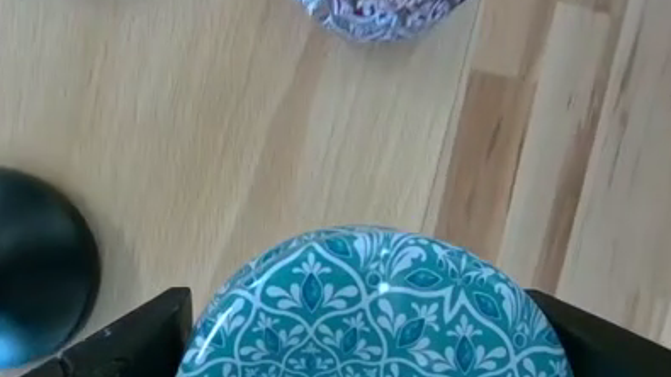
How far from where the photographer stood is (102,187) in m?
0.190

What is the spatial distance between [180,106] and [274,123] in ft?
0.109

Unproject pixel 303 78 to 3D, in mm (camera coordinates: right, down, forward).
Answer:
(-12, -38, 197)

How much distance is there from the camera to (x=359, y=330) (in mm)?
76

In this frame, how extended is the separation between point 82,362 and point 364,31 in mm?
131

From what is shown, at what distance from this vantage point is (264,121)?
7.71 inches

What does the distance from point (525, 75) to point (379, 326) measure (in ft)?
1.030

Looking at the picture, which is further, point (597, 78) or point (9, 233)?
point (597, 78)

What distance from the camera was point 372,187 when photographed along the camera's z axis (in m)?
0.200

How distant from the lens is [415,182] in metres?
0.201

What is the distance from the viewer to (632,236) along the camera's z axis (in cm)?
36.7

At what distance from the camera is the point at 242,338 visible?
0.075 metres

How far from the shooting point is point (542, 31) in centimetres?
35.6

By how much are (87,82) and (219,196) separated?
60 mm

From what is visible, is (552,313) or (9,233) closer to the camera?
(552,313)

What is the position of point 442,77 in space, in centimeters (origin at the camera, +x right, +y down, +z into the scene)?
(3.7, -3.9, 20.1)

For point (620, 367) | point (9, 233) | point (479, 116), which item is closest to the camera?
point (620, 367)

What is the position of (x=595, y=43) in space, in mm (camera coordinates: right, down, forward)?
(162, -90, 359)

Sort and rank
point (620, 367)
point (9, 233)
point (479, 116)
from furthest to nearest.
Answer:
1. point (479, 116)
2. point (9, 233)
3. point (620, 367)

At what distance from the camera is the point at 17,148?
7.35 inches

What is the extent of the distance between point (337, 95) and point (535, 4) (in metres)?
0.215

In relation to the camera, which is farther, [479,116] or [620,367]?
[479,116]

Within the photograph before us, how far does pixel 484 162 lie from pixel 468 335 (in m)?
0.290
